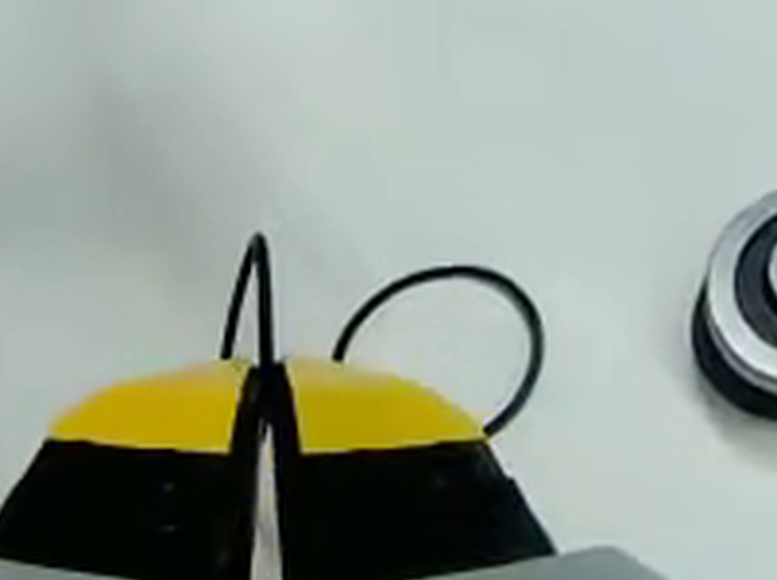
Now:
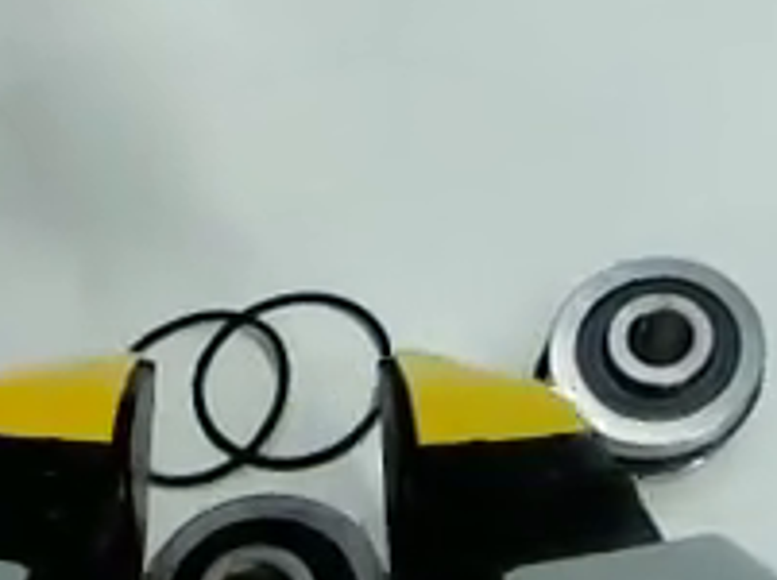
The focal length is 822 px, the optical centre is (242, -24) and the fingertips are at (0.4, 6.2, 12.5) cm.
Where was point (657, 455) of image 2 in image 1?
out of view
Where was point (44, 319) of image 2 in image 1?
[156, 328]
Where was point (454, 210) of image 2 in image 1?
[583, 161]
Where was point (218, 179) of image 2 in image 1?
[328, 163]
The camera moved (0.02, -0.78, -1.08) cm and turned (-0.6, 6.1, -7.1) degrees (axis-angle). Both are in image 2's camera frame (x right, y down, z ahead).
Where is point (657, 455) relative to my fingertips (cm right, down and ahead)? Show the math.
In image 1: out of view, so can't triangulate
Depth by eye ≈ 10.8 cm
Right of the camera ≈ 7.0 cm
Down from the camera ≈ 8.1 cm
Offset = (right, down, depth) − fingertips = (7.0, 8.1, 10.8) − (0.4, 6.2, 12.5) = (6.6, 1.9, -1.7) cm
Between the fingers? no
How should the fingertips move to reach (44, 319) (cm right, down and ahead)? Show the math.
In image 1: (156, 328)
Lens distortion: too large to triangulate
Depth by eye ≈ 18.8 cm
Right of the camera ≈ -4.9 cm
Down from the camera ≈ 8.5 cm
Offset = (right, down, depth) − fingertips = (-4.9, 8.5, 18.8) − (0.4, 6.2, 12.5) = (-5.3, 2.3, 6.3) cm
Between the fingers? no
